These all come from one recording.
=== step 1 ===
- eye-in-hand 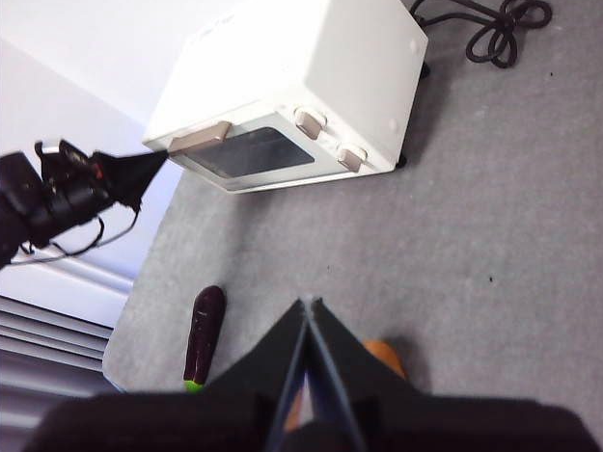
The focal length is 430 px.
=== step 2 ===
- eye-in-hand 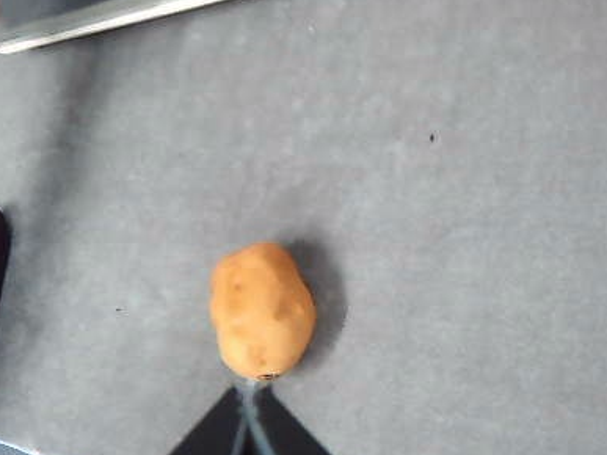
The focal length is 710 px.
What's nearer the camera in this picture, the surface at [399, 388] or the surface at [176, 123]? surface at [399, 388]
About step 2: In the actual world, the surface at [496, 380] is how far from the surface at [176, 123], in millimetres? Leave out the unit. 343
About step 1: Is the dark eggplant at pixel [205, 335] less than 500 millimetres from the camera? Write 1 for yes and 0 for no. 0
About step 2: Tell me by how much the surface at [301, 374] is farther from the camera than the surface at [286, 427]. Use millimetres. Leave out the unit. 345
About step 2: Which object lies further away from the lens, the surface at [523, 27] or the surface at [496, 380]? surface at [523, 27]
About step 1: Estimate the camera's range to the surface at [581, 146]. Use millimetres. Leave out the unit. 413
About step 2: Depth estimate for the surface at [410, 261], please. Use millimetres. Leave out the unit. 444
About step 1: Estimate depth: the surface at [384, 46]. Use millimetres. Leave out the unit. 514
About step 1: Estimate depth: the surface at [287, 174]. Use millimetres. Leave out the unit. 640
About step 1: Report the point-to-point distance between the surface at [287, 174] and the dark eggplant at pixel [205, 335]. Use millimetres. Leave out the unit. 270
